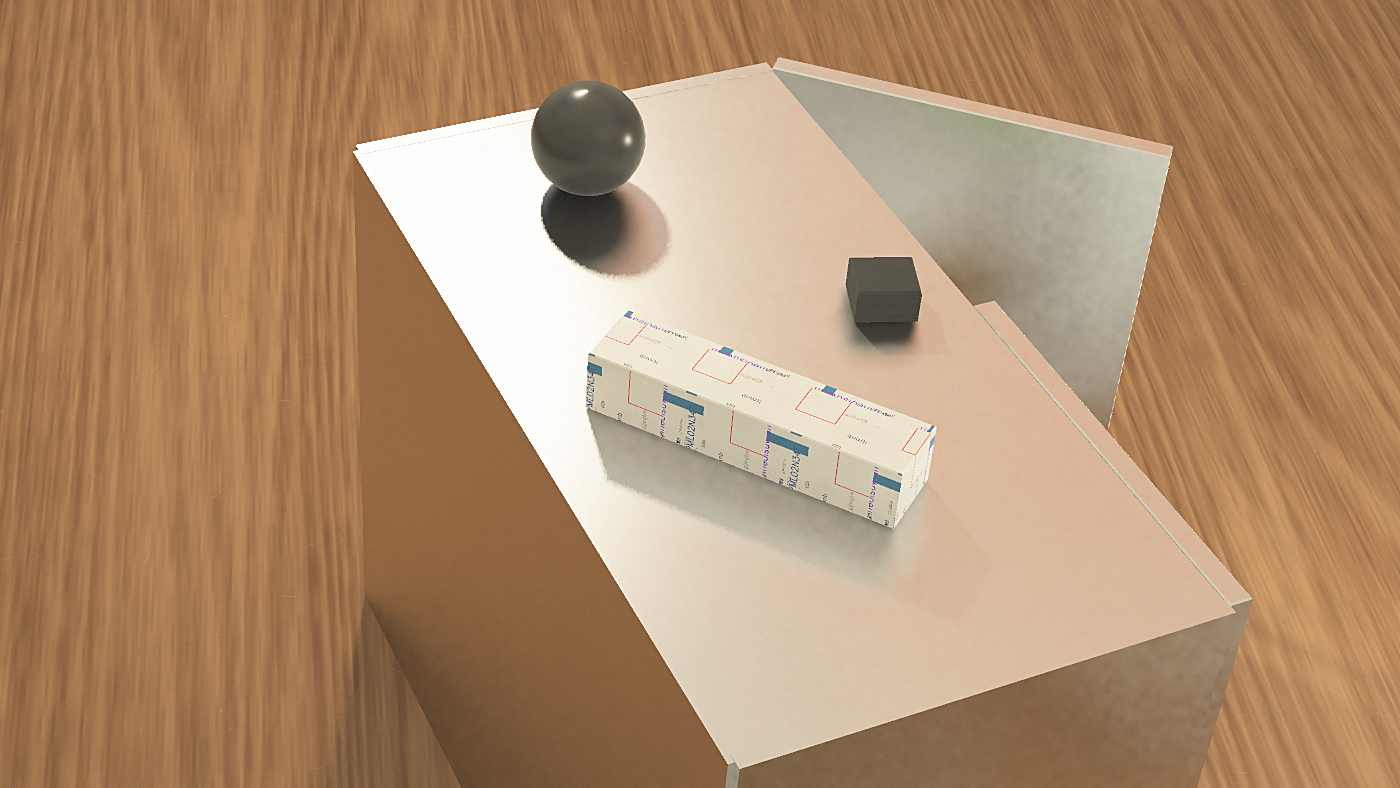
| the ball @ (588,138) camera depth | 5 ft. |
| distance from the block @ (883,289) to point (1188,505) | 2 ft. |
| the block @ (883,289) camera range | 5 ft. |
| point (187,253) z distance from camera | 7 ft. |
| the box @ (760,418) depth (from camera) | 4 ft. |
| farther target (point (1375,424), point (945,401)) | Point (1375,424). |
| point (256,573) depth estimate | 6 ft. |
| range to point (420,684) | 5 ft. |
